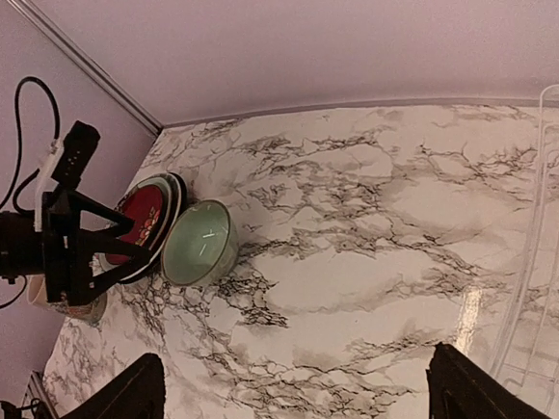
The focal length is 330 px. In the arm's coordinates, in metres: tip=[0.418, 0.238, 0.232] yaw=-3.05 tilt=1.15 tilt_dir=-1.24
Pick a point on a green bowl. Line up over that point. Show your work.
Green bowl: pixel (200, 247)
Going straight down, the gripper lands at: (410, 393)
Error right in the picture ≈ -0.241 m
Error up in the picture ≈ 0.206 m
Picture right, in the arm's axes = (cos(yaw), sin(yaw)) = (cos(-3.05), sin(-3.05)) = (-0.996, -0.091)
Picture up, in the arm's axes = (-sin(yaw), cos(yaw)) = (0.091, -0.996)
Move = error right × picture right + error up × picture up = -0.241 × (-0.996, -0.091) + 0.206 × (0.091, -0.996) = (0.259, -0.183) m
Goal = tip + move = (0.418, 0.238) + (0.259, -0.183) = (0.677, 0.055) m
Length of the move = √(0.259² + (-0.183)²) = 0.317 m
Lined up already (within 0.02 m)? 0.317 ≥ 0.02, so no
